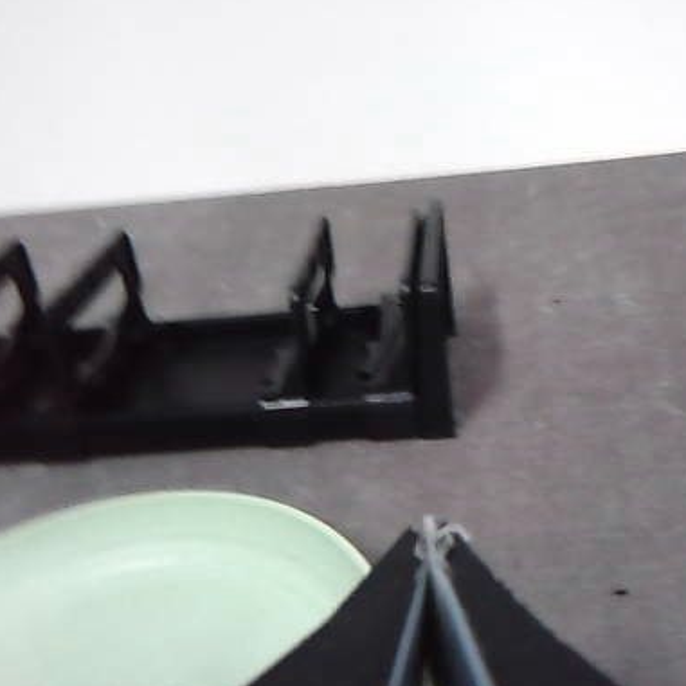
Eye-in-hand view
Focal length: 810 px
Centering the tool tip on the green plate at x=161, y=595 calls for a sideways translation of 106 millimetres left.
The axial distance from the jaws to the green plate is 149 millimetres.
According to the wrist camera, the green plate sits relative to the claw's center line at 115 millimetres down.
